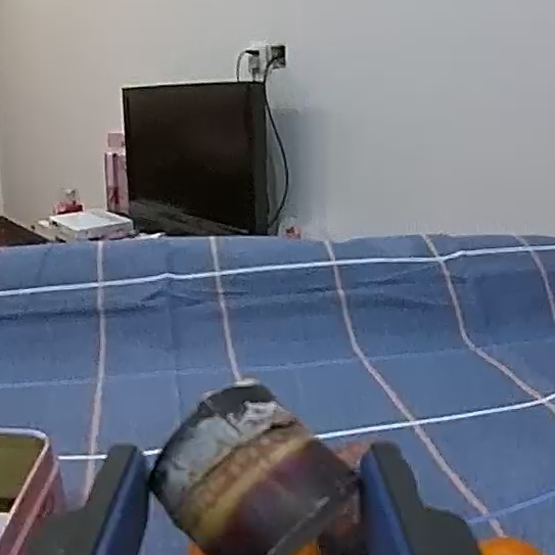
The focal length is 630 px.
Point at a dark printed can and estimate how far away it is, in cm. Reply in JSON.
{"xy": [256, 494], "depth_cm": 10.7}
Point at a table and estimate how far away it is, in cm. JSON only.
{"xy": [475, 340], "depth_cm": 44.7}
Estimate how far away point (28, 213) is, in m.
3.812
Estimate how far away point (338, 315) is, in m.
0.457
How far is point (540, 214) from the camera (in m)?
1.193
